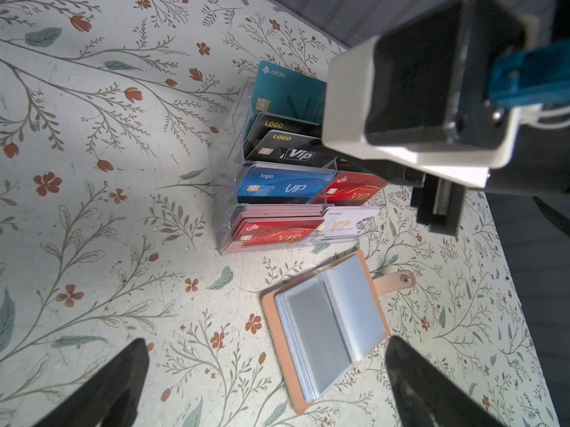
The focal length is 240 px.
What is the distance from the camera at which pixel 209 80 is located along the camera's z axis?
27.1 centimetres

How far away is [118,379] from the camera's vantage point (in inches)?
2.89

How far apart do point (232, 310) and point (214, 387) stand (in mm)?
57

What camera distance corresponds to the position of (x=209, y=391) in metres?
0.19

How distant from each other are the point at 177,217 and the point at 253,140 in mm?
96

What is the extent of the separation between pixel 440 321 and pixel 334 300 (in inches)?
9.09

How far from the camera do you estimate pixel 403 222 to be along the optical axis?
41.4 centimetres

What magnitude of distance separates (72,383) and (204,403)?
9.3cm

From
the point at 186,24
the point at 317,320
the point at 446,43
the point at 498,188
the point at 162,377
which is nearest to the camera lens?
the point at 446,43

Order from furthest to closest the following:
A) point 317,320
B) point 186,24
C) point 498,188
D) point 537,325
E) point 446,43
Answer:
1. point 537,325
2. point 186,24
3. point 317,320
4. point 498,188
5. point 446,43

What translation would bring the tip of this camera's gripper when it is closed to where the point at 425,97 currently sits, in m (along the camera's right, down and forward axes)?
(0.043, -0.078, -0.031)

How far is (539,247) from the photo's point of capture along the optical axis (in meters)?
0.60

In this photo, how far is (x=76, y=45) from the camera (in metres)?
0.20

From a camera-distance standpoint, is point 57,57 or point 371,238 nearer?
point 57,57

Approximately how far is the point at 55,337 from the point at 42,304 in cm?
2.2

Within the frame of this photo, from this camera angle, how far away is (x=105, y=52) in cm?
21.3

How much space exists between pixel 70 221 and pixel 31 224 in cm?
2.1

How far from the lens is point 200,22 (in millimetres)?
286

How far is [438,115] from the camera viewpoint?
0.196ft

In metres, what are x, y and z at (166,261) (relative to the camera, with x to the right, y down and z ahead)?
(-0.102, 0.038, 0.197)

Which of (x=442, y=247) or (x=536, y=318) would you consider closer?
(x=442, y=247)

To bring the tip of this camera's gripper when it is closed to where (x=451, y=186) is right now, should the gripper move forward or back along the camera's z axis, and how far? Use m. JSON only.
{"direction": "forward", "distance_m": 0.042}

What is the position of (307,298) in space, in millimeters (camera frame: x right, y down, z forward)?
(22, 82, 252)

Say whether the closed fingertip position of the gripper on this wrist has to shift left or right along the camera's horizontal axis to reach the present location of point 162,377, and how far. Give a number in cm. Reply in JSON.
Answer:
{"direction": "left", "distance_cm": 8.5}

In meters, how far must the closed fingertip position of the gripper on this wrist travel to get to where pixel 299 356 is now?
0.16

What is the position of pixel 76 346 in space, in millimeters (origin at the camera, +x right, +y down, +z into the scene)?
(-142, 84, 152)

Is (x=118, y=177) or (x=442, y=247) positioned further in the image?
(x=442, y=247)
